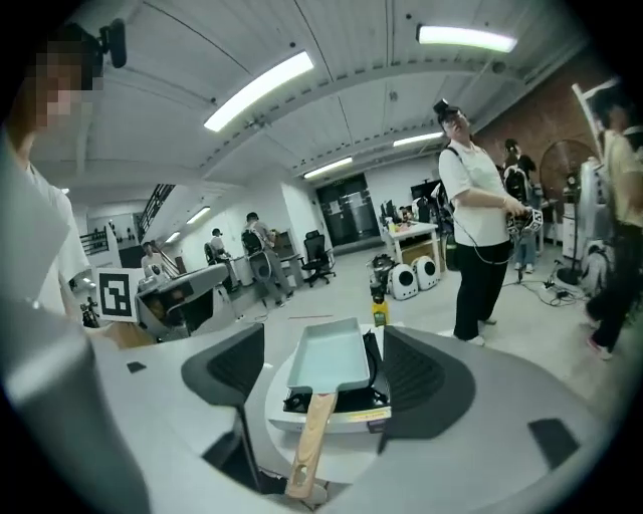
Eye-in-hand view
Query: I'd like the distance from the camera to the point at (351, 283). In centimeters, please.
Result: 260.9
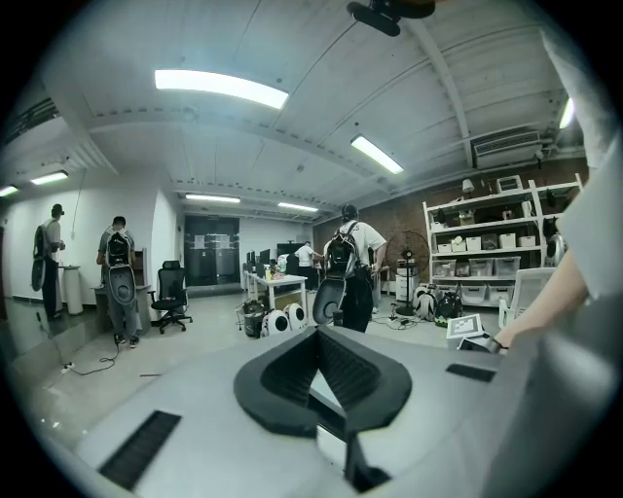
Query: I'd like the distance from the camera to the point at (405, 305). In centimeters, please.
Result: 256.7
